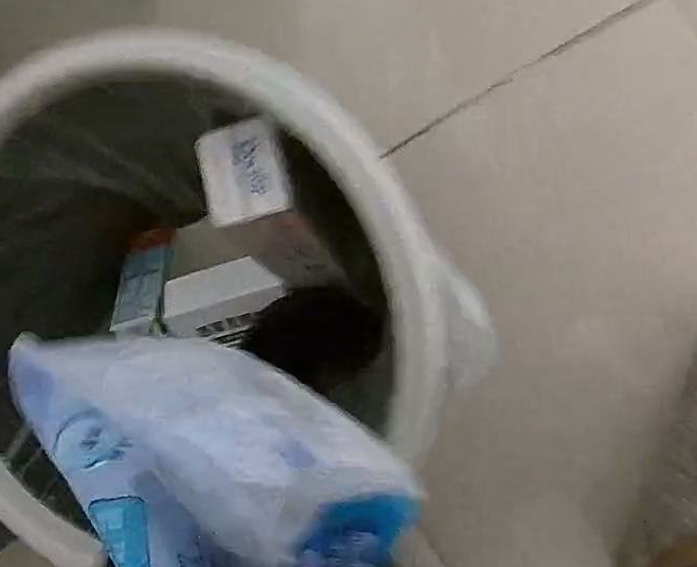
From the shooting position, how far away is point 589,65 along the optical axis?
1.383 ft

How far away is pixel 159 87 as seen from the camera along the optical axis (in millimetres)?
261

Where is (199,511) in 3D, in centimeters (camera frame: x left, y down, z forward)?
(2.2, 3.5, 9.4)

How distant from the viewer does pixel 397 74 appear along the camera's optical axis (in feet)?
1.474

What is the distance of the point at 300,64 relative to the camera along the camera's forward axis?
0.459 metres

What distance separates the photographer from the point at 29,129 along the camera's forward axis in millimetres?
267

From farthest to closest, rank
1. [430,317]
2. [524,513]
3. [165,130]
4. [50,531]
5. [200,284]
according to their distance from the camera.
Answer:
[524,513] > [200,284] > [165,130] > [50,531] > [430,317]

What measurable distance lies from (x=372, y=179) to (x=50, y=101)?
15.0 cm

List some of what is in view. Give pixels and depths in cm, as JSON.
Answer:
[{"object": "blue plastic bag", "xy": [226, 520], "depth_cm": 9.2}, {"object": "white trash bin", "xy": [416, 308], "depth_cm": 21.6}]

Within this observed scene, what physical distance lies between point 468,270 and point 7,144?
0.314 meters

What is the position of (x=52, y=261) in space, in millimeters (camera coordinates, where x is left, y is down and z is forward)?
(165, -16, 342)

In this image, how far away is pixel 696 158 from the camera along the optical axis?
41.8cm

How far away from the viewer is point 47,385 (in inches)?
4.16

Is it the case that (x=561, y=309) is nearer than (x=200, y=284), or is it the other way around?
(x=200, y=284)

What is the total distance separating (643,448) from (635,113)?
0.243 m

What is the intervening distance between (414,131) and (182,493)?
1.287ft

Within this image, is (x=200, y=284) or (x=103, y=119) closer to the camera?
(x=103, y=119)

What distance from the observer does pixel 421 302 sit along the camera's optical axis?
0.215m
